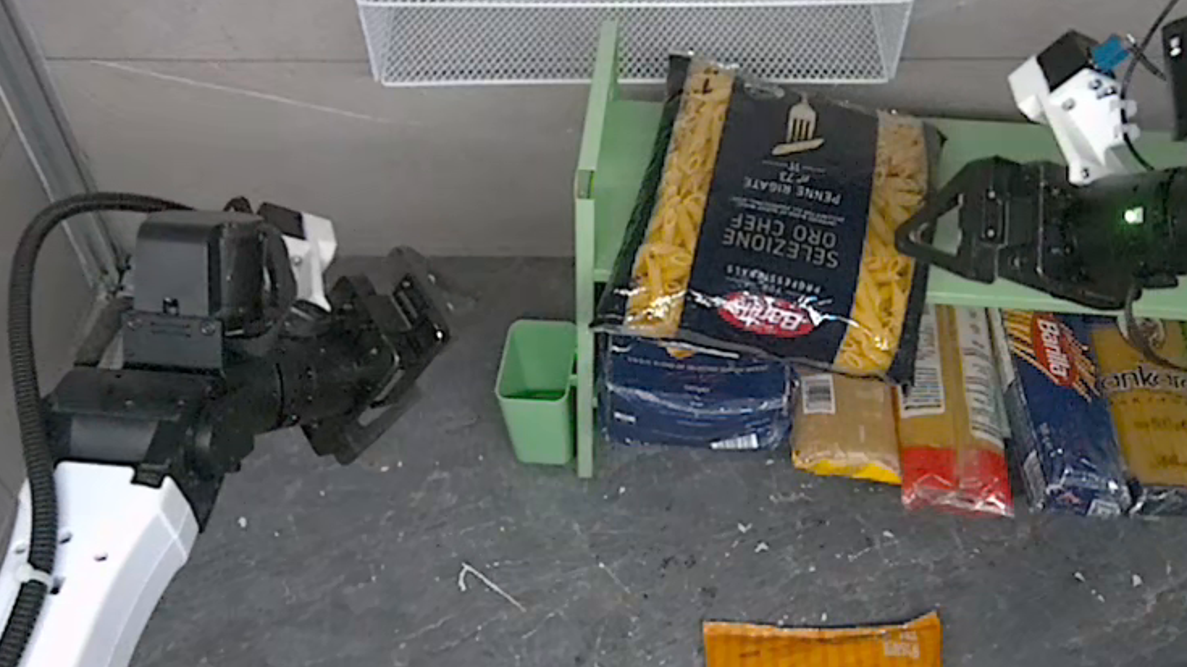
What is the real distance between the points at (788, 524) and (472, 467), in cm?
28.8
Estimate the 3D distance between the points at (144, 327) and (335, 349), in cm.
11.2
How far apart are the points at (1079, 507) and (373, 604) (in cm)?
56.2
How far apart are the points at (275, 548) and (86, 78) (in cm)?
48.3
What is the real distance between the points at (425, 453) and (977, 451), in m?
0.486
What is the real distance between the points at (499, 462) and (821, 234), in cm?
41.0
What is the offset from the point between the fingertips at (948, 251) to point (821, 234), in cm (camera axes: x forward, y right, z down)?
5.4, -7.0, -1.6
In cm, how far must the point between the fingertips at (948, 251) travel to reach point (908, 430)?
21.7
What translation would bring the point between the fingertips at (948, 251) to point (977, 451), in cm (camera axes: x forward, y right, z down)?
15.7, 6.6, 13.7
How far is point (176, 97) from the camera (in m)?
1.120
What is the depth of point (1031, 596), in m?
0.986
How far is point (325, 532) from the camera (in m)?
1.029
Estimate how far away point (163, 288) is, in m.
0.568
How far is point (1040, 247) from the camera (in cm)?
62.3
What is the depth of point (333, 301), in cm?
67.4
